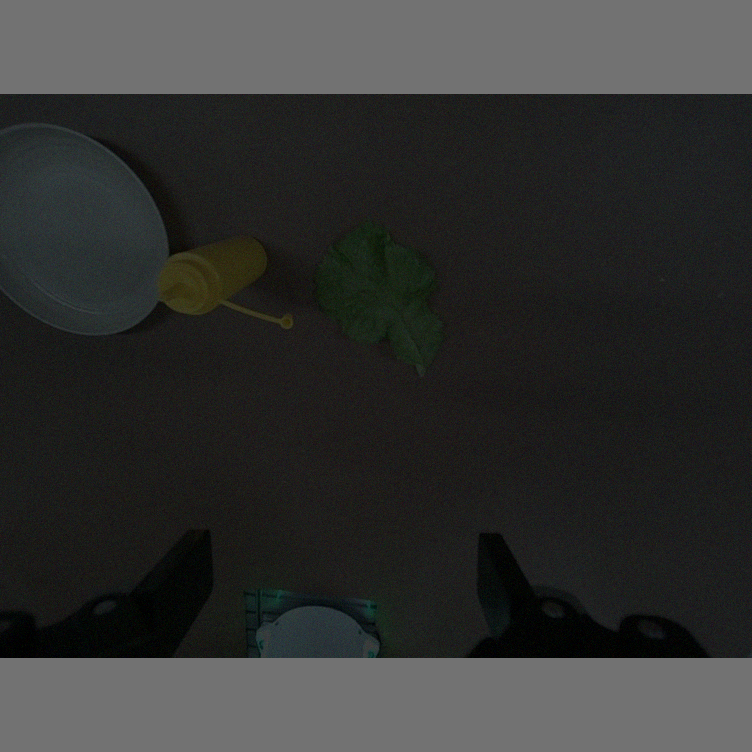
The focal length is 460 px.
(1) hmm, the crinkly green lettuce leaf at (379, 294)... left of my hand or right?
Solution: right
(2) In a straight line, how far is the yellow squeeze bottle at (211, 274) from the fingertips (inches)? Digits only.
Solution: 9.8
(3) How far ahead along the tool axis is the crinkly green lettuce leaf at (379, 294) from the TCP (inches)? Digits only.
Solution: 12.4
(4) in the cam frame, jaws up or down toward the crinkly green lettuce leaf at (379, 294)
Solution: up
